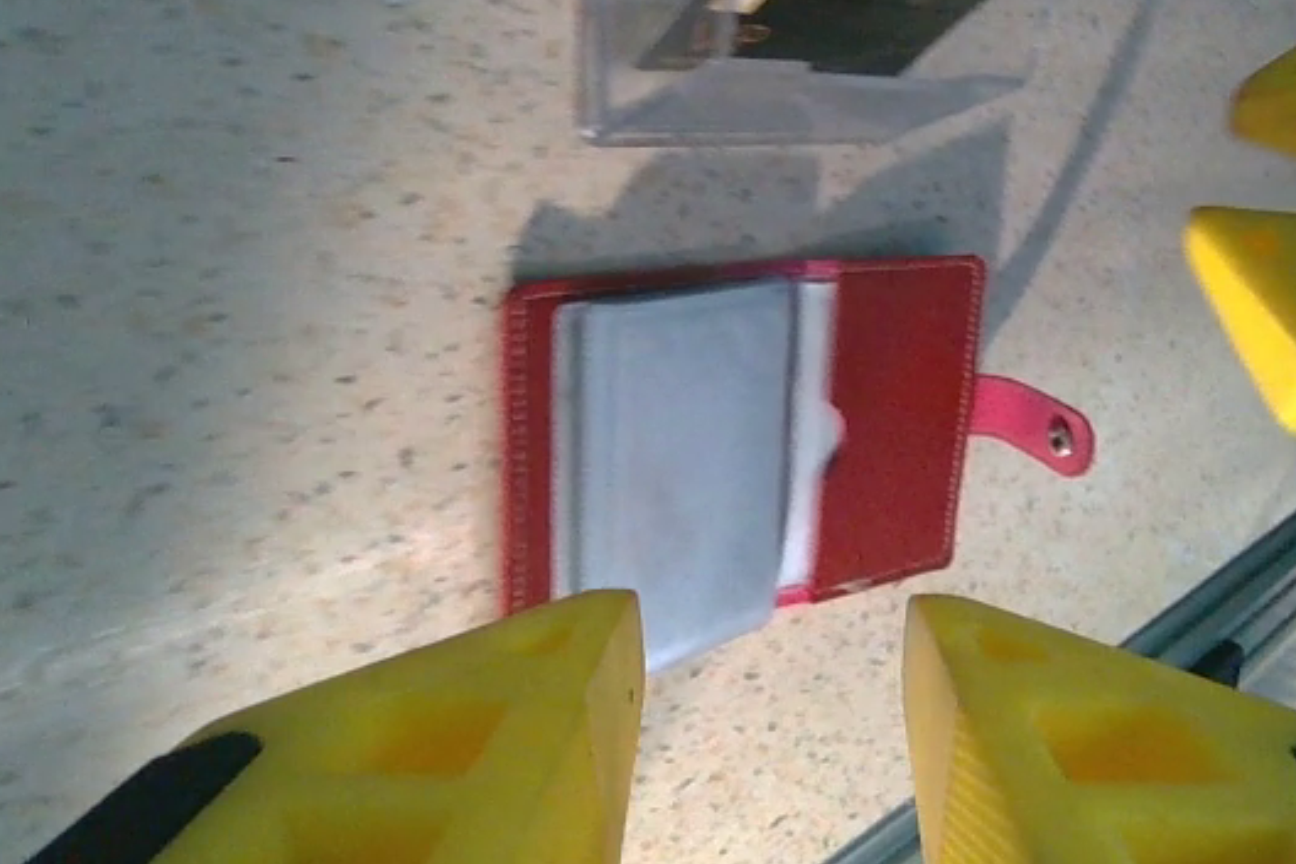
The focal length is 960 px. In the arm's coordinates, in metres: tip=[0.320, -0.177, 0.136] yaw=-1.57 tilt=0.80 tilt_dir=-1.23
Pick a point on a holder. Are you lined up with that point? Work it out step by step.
Holder: pixel (894, 406)
Where the gripper would land, going straight down: (319, 363)
Offset right in the picture ≈ 0.158 m
Offset up in the picture ≈ -0.045 m
Picture right, in the arm's axes = (cos(yaw), sin(yaw)) = (cos(-1.57), sin(-1.57)) = (0.001, -1.000)
Picture up, in the arm's axes = (-sin(yaw), cos(yaw)) = (1.000, 0.001)
Move = offset right * picture right + offset up * picture up = 0.158 * (0.001, -1.000) + (-0.045) * (1.000, 0.001) = (-0.045, -0.158) m
Goal = tip + move = (0.320, -0.177) + (-0.045, -0.158) = (0.275, -0.335) m
Length of the move = sqrt((-0.045)^2 + (-0.158)^2) = 0.164 m
Lined up (within 0.02 m)? 0.164 >= 0.02, so no
